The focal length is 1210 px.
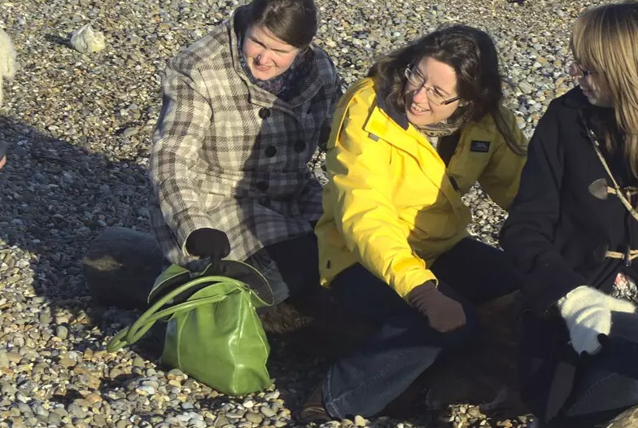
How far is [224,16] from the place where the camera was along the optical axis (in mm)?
11085

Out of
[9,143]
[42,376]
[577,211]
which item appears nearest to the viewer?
[577,211]

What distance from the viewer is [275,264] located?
545 centimetres

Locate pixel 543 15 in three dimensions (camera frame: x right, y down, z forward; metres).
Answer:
(2.23, -1.97, 11.84)

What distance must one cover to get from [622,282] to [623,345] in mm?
375

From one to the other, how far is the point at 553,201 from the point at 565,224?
111mm

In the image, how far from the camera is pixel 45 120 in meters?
8.58

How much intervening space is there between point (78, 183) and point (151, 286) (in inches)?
79.2

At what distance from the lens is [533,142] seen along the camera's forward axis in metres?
4.50

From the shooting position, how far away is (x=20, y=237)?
264 inches

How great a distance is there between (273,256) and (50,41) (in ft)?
18.1

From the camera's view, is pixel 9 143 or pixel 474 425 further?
pixel 9 143

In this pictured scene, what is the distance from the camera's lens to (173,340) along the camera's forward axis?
17.1 ft

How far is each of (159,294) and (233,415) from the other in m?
0.62

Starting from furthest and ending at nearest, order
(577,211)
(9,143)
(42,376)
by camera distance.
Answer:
1. (9,143)
2. (42,376)
3. (577,211)

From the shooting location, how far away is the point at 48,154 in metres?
7.96

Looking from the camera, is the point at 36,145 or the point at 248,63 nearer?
the point at 248,63

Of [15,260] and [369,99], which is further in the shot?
[15,260]

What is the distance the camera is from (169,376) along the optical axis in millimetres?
5354

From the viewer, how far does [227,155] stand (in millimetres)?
5514

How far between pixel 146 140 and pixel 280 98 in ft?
9.75

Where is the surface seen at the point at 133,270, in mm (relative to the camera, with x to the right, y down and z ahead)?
(-881, 269, 5832)

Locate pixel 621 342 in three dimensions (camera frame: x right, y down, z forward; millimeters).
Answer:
(1056, 449, 4167)
